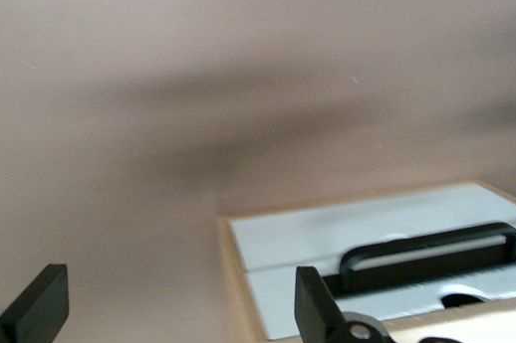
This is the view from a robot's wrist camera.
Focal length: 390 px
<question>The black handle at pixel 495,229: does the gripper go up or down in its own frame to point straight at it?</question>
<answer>down</answer>
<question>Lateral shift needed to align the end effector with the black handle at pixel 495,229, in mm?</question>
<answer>right by 275</answer>
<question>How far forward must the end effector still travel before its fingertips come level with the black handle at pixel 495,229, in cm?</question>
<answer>18</answer>
